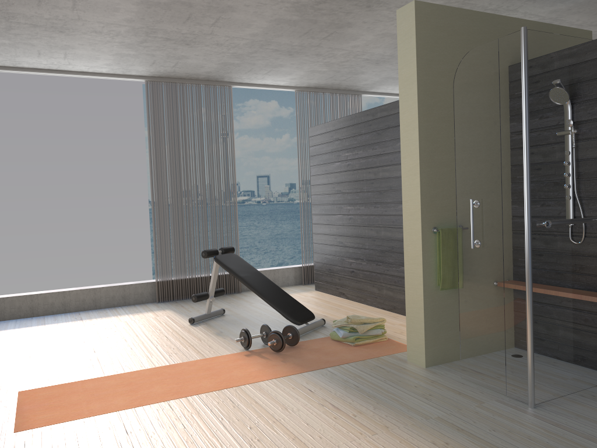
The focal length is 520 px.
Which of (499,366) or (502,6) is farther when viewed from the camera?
(502,6)

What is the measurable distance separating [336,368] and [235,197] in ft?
11.9

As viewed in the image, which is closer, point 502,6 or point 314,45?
point 502,6

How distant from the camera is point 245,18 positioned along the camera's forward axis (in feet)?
14.5

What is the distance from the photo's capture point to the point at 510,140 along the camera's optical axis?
2878 mm

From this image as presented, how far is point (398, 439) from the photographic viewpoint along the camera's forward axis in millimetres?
2554

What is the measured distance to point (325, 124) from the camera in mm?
6379

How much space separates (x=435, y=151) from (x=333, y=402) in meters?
1.80

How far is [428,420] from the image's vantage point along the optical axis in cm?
275

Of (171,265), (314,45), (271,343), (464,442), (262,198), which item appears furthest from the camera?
(262,198)

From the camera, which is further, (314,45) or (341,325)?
(314,45)

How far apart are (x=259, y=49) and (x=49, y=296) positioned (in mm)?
3643

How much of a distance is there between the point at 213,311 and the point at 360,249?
69.5 inches

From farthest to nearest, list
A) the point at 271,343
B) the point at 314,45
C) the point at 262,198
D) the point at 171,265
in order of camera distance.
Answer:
the point at 262,198, the point at 171,265, the point at 314,45, the point at 271,343

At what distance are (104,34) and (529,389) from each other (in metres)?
4.40

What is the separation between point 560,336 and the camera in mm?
2941

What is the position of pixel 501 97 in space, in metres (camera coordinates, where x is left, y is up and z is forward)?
(-1.14, 0.72, 2.92)

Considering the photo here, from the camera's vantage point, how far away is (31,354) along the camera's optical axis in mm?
4341

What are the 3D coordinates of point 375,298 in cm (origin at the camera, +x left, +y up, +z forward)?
(-84, -82, 563)

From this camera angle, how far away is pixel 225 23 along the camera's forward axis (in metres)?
4.52

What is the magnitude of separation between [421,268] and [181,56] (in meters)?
3.49

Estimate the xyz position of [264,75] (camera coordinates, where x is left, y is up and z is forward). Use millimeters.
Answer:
(417, 1844, 6427)

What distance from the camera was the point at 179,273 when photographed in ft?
21.4
